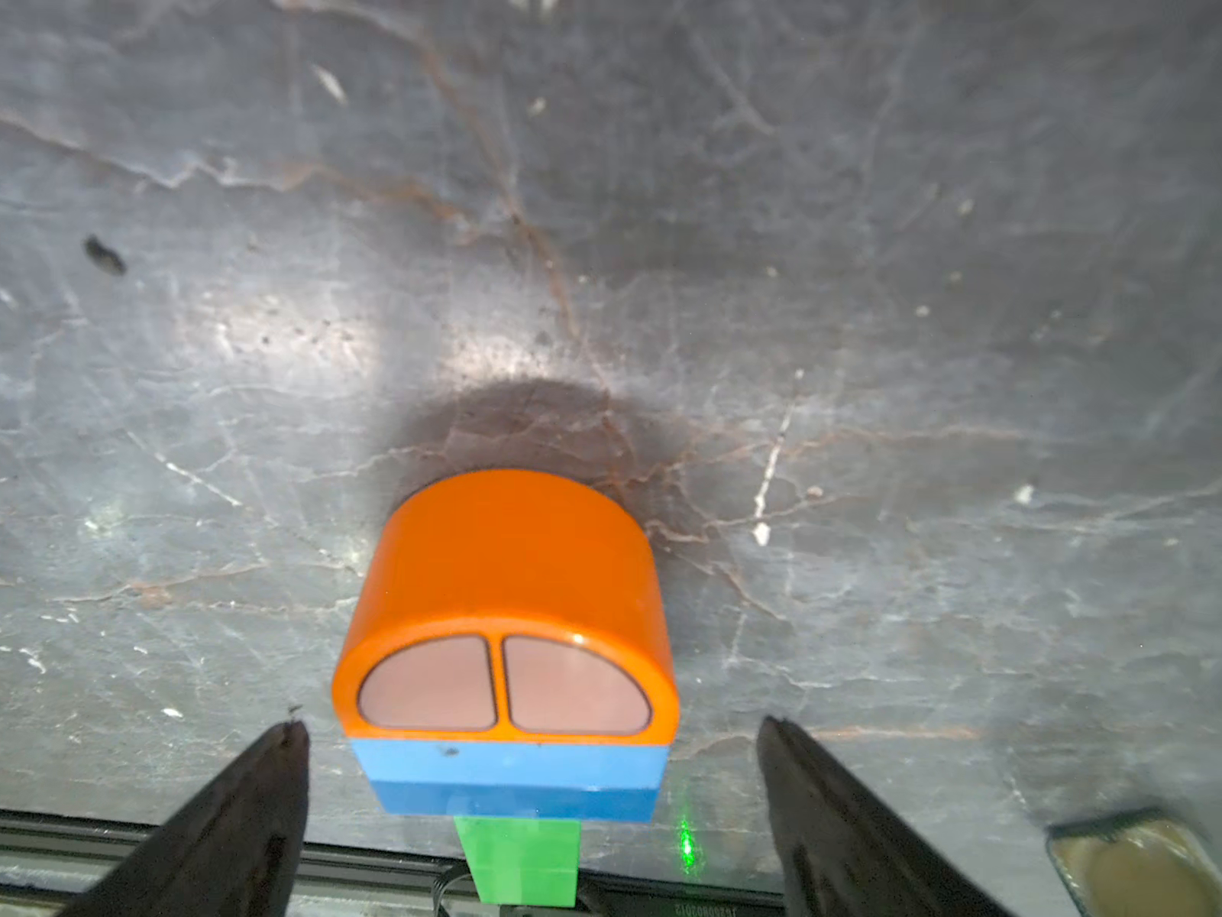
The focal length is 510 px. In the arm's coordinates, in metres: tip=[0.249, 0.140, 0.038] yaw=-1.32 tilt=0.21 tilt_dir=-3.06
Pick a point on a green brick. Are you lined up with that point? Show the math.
Green brick: pixel (522, 854)
Going straight down, the gripper lands at: (539, 738)
Offset right in the image ≈ -0.004 m
Offset up in the image ≈ -0.067 m
Image right, in the arm's axes = (cos(yaw), sin(yaw)) = (cos(-1.32), sin(-1.32)) = (0.248, -0.969)
Image up, in the arm's axes = (-sin(yaw), cos(yaw)) = (0.969, 0.248)
Move = offset right * image right + offset up * image up = -0.004 * (0.248, -0.969) + (-0.067) * (0.969, 0.248) = (-0.066, -0.013) m
Goal = tip + move = (0.249, 0.140) + (-0.066, -0.013) = (0.183, 0.127) m
Distance to move = sqrt((-0.066)^2 + (-0.013)^2) = 0.067 m
Lined up (within 0.02 m)? 0.067 >= 0.02, so no
